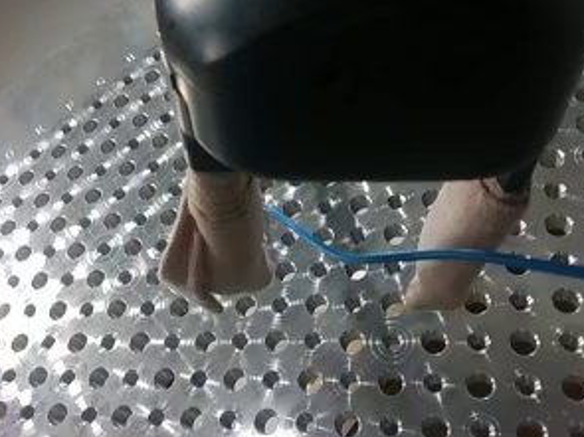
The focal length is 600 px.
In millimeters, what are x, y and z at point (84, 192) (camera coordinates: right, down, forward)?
(-97, -12, 286)

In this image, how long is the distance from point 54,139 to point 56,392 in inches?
5.30

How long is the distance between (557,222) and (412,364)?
0.235 feet

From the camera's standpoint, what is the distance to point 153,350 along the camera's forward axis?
23.2 centimetres

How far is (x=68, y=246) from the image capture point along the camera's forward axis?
272 mm

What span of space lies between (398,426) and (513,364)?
41 millimetres

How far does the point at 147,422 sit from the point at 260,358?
4.7 centimetres

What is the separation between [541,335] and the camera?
0.189 m

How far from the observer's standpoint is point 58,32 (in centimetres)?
160.3

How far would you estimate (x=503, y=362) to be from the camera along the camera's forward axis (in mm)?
188

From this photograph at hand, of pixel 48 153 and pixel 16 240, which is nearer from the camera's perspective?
pixel 16 240

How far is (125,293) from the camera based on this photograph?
0.250 meters

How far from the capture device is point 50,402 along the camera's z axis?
23.5 centimetres

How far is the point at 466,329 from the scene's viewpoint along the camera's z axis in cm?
19.8

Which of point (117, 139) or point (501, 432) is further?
point (117, 139)

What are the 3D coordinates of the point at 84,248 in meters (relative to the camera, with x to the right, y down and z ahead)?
(-0.092, 0.013, 0.269)

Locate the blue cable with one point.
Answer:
(577, 271)

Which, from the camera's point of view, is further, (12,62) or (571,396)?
(12,62)
